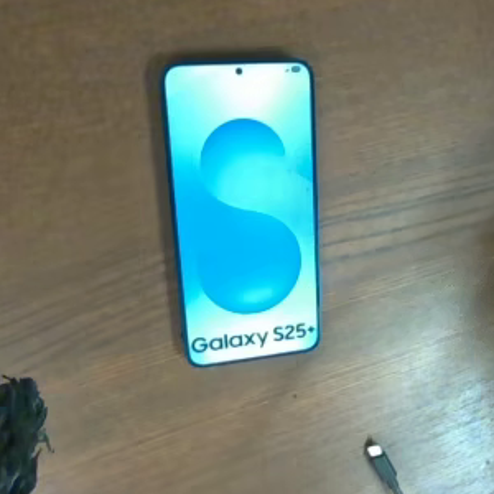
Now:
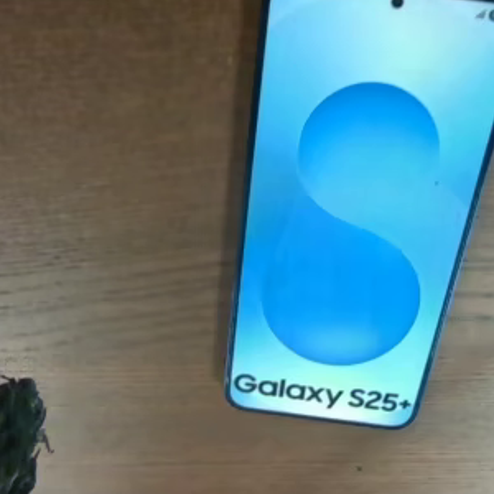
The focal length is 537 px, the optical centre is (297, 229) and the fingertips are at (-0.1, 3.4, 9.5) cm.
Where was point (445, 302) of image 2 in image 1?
[316, 250]
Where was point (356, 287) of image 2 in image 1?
[258, 252]
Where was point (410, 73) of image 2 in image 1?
[257, 110]
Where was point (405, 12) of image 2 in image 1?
[245, 75]
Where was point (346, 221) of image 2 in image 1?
[243, 209]
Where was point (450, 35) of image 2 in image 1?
[273, 83]
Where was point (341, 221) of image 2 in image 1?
[240, 210]
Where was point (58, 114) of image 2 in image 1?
[33, 181]
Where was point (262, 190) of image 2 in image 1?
[184, 201]
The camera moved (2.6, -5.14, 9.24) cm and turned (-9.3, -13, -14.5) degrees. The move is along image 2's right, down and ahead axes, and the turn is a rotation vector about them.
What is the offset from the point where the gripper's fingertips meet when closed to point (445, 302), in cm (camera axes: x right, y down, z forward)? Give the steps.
Same point in image 1: (316, 250)
Lens distortion: small
Without the rotation = (316, 250) rotated by (9.3, 13, 14.5) degrees = (446, 182)
Shift in y = 182 - 302 = -120 px
Pixels from centre = 182 - 229 = -47 px
Depth = (focal length × move down - pixels from centre × move ahead) / shift = (537 × (-5.14) - (-47) × 9.24) / (-120) = (-2760.18 - (-434.28)) / (-120) = -2325.9 / (-120) = 19.4 cm
Right of the camera = (x - centre x) × depth / focal length = (445 - 297) × 19.4 / 537 = 5.3 cm
Down from the camera = (y - centre y) × depth / focal length = (302 - 229) × 19.4 / 537 = 2.6 cm
From the fingertips = (right, down, depth) - fingertips = (5.3, 2.6, 19.4) - (-0.1, 3.4, 9.5) = (5.4, -0.8, 9.9) cm
Would the fingertips close on that exact spot? no
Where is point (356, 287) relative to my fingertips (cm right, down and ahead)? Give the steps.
Same point in image 1: (258, 252)
Lens distortion: small
Without the rotation = (258, 252) rotated by (9.3, 13, 14.5) degrees = (386, 170)
Shift in y = 170 - 287 = -117 px
Pixels from centre = 170 - 229 = -59 px
Depth = (focal length × move down - pixels from centre × move ahead) / shift = (537 × (-5.14) - (-59) × 9.24) / (-117) = (-2760.18 - (-545.16)) / (-117) = -2215.02 / (-117) = 18.9 cm
Right of the camera = (x - centre x) × depth / focal length = (356 - 297) × 18.9 / 537 = 2.1 cm
Down from the camera = (y - centre y) × depth / focal length = (287 - 229) × 18.9 / 537 = 2.0 cm
From the fingertips = (right, down, depth) - fingertips = (2.1, 2.0, 18.9) - (-0.1, 3.4, 9.5) = (2.2, -1.4, 9.4) cm
Would the fingertips close on that exact spot? no
